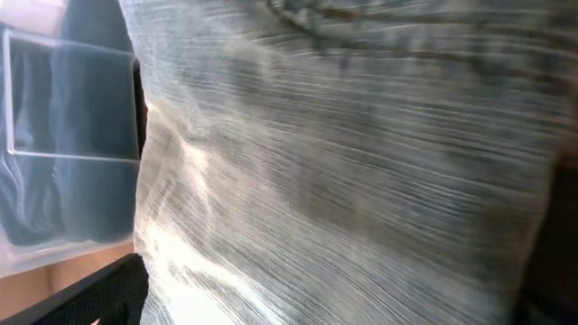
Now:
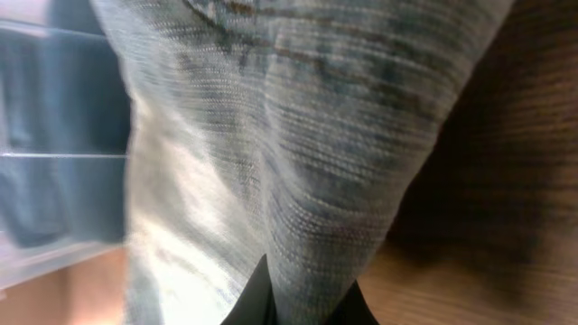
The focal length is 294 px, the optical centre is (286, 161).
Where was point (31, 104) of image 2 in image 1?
[40, 107]
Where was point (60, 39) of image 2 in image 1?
[72, 49]
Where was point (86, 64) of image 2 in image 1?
[93, 73]
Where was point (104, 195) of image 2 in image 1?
[101, 195]
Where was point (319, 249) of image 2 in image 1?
moved
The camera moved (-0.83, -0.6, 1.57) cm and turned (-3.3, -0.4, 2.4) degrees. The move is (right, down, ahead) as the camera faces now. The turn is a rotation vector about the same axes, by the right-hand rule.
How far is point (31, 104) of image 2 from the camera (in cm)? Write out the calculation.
Same point in image 1: (40, 107)
Lens distortion: small
Without the rotation = (40, 107) rotated by (3.3, 0.4, -2.4) degrees = (38, 100)
Shift in x = 38 - 31 = 7 px, too small to triangulate
Depth by eye ≈ 20.0 cm
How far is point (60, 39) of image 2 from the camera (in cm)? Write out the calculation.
Same point in image 1: (72, 49)
Lens distortion: small
Without the rotation = (72, 49) rotated by (3.3, 0.4, -2.4) degrees = (65, 39)
Shift in x = 65 - 60 = 5 px, too small to triangulate
Depth by eye ≈ 21.8 cm
